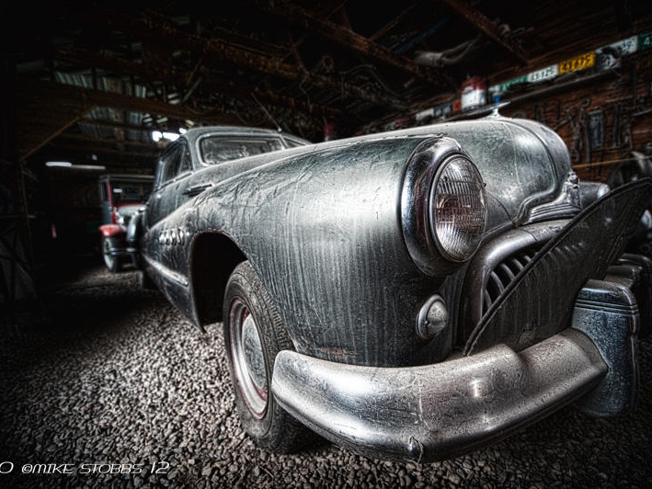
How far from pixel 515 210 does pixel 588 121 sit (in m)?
4.60

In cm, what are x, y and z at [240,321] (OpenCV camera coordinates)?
(-40, 36, 142)

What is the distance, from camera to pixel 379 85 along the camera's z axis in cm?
628

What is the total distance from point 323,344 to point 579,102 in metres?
5.59

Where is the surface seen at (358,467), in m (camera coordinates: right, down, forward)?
(0.12, 0.85, 1.14)

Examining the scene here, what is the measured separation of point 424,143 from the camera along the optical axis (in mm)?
752

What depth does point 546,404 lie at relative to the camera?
0.73 meters

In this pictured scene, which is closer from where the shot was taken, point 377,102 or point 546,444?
point 546,444

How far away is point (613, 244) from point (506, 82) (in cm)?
551

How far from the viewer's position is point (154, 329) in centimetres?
278

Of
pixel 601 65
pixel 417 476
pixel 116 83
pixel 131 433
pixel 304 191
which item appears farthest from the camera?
pixel 116 83

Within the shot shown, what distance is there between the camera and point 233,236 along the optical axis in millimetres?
1129

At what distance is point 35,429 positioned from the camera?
150 centimetres

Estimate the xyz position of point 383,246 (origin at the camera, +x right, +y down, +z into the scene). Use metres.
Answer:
(0.14, 0.01, 0.72)

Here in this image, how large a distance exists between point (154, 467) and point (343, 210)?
1.33 metres

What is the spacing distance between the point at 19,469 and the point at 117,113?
10667mm

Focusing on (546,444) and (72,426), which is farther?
(72,426)

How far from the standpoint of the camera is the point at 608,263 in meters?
1.06

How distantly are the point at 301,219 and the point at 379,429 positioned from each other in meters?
0.56

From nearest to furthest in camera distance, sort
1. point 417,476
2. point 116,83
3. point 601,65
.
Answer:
1. point 417,476
2. point 601,65
3. point 116,83

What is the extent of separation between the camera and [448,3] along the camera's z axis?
3.52m

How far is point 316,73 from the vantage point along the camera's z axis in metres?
5.32

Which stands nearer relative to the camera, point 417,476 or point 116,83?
point 417,476
